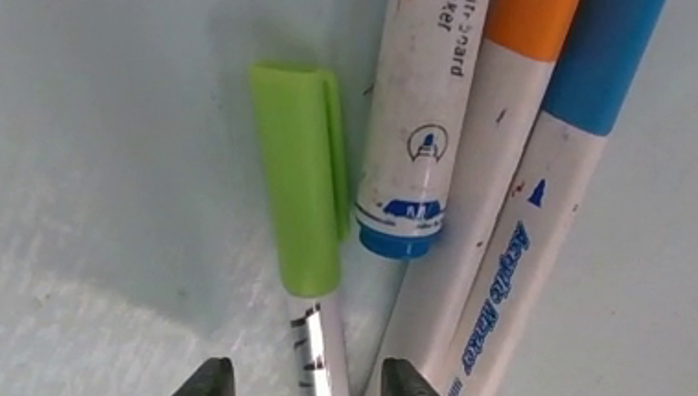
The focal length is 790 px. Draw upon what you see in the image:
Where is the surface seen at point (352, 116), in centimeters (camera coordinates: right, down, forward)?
(0.0, -1.4, 13.9)

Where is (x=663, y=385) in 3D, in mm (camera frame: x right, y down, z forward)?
(73, 43, 181)

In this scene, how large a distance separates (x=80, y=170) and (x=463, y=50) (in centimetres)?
6.6

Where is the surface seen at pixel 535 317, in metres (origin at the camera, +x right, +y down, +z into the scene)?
(0.039, 0.025, 0.166)

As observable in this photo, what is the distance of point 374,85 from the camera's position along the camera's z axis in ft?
0.43

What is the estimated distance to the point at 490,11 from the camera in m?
0.13

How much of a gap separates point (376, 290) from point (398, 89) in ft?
0.15

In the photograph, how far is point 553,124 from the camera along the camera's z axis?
0.14 meters

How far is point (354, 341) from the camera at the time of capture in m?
0.16

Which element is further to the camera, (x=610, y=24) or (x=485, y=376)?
(x=485, y=376)

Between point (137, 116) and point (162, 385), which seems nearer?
point (137, 116)

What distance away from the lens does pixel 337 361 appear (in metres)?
0.15

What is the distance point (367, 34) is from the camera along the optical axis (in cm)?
13.4

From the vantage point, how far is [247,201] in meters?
0.14

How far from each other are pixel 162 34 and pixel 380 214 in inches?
1.78

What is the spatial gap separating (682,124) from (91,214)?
110 mm

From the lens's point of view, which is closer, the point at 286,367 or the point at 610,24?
the point at 610,24

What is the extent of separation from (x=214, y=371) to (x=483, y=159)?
59 millimetres

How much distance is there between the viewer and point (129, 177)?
137mm

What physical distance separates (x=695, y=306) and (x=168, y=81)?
12.0 cm

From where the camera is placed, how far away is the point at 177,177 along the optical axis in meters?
0.14
